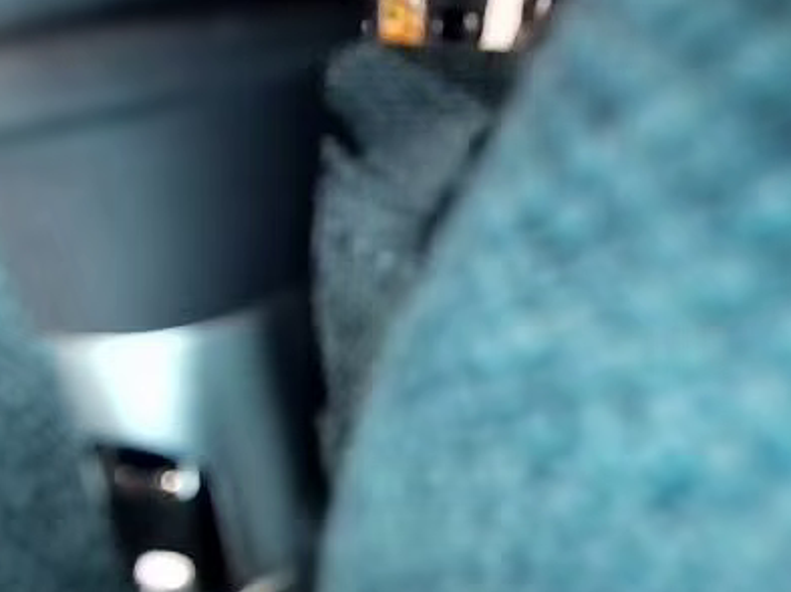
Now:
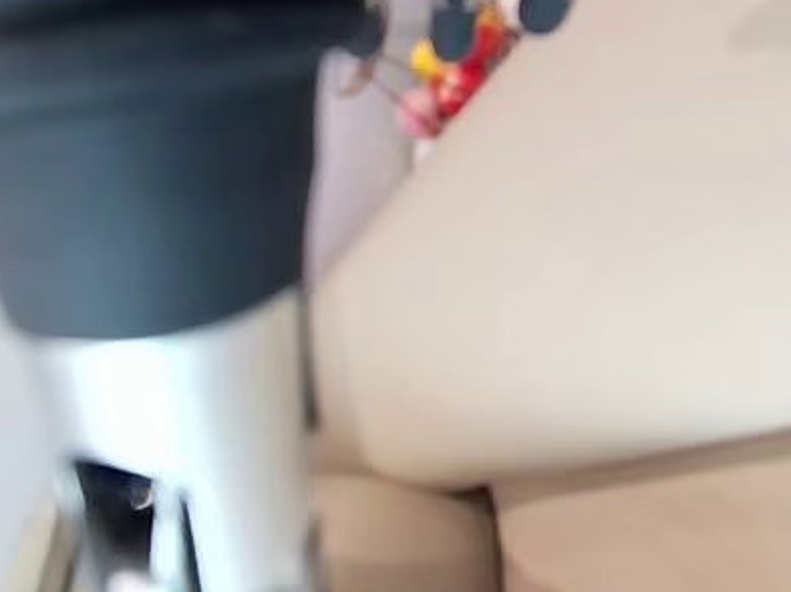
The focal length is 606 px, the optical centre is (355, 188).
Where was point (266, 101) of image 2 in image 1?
on the gripper
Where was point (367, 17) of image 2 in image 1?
on the gripper
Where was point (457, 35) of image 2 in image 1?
moved
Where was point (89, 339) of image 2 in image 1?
on the gripper
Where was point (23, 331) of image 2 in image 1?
on the gripper
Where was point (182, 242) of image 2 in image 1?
on the gripper
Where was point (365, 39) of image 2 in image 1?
on the gripper
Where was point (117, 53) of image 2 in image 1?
on the gripper
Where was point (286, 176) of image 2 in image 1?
on the gripper
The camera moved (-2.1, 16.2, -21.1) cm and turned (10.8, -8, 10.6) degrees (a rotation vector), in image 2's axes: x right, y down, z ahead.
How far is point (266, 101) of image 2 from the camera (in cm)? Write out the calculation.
In image 1: it moves with the camera, so can't triangulate
Estimated depth ≈ 6.2 cm
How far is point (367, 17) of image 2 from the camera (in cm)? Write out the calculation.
In image 1: it moves with the camera, so can't triangulate
Estimated depth ≈ 6.0 cm
